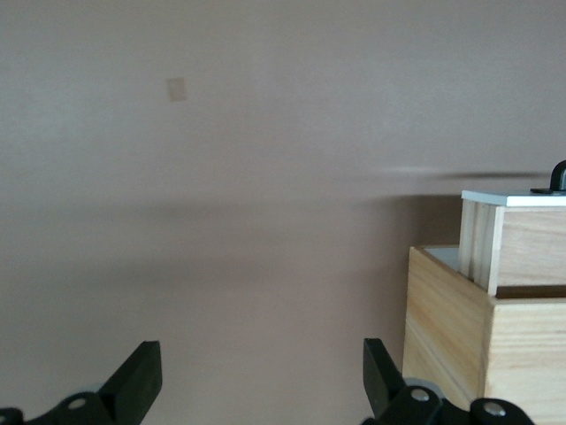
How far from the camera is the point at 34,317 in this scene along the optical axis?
20.31 inches

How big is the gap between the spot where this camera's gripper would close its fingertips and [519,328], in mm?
275

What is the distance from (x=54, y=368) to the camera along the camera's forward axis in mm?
532

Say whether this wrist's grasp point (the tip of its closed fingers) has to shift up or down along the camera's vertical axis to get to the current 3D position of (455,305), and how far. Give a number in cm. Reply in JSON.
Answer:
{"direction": "down", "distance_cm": 3.8}

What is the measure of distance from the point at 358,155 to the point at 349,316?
246mm

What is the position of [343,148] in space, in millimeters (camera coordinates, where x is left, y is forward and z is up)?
(-82, 484, 96)

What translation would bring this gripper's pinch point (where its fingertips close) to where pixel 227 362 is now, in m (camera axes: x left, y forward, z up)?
(0.081, 0.375, -0.168)

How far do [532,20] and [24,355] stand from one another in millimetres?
883

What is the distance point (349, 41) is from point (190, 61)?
0.22 m

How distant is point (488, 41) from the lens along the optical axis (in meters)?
0.46

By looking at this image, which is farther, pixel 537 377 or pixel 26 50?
pixel 26 50

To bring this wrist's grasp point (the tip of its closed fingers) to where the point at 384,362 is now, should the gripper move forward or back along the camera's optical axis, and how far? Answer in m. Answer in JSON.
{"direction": "back", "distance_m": 0.038}

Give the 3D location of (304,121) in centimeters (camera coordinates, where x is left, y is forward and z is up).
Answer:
(-2.6, 47.6, 13.1)

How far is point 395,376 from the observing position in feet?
0.38

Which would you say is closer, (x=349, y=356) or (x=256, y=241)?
(x=256, y=241)

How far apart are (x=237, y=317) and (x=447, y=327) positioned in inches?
11.58

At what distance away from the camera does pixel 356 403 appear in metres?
0.56

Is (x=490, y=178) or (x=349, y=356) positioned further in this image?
(x=349, y=356)

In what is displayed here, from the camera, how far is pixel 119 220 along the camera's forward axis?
0.49 meters

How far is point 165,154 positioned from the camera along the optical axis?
47.8 centimetres

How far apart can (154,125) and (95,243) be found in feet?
0.63

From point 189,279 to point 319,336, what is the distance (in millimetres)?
220

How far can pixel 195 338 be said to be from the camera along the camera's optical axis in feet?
1.74

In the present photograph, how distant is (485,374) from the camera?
1.066ft

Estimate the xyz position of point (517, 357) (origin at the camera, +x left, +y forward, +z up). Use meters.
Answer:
(-0.219, 0.320, -0.133)
